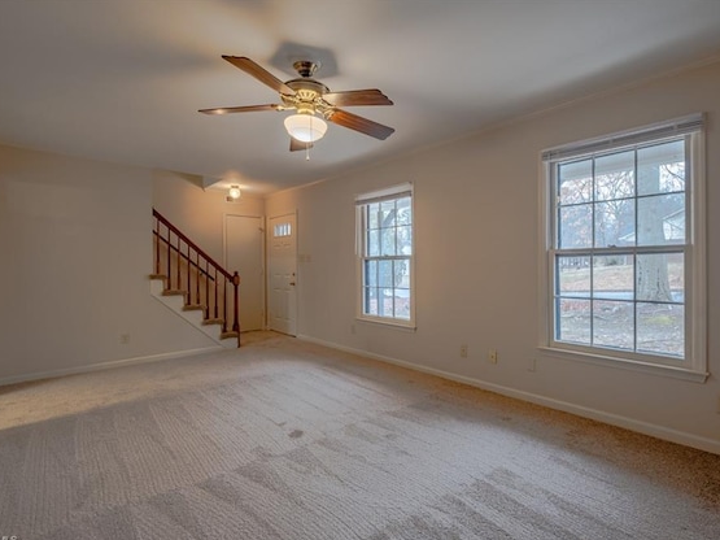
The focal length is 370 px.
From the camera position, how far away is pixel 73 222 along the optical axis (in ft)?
14.5

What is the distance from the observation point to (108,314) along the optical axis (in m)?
4.61

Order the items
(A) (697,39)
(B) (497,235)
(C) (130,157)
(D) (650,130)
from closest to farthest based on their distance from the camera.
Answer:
(A) (697,39)
(D) (650,130)
(B) (497,235)
(C) (130,157)

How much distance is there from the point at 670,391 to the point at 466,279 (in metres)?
1.76

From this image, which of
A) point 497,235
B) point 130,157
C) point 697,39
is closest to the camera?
point 697,39

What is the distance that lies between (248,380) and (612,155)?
3846 millimetres

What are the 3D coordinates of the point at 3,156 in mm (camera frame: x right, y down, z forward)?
(-3670, -1170, 4050)

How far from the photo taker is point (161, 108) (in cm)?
305

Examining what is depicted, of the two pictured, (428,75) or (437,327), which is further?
(437,327)

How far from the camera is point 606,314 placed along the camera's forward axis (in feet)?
9.08

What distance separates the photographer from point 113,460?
239cm

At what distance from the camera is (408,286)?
14.4 ft

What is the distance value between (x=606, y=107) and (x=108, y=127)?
13.7 ft

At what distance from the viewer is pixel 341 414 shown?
2.99 meters

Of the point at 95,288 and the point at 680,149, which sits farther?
the point at 95,288

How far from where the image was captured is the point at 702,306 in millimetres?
2280

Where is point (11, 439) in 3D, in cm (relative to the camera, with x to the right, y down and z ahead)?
(-240, 117, 270)

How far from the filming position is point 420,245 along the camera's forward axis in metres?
4.12

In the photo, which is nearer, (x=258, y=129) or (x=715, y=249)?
(x=715, y=249)

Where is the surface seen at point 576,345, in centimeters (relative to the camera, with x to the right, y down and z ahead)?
(173, 61, 289)

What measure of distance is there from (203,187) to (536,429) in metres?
5.57

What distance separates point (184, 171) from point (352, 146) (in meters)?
2.45

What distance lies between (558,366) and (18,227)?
5479 millimetres
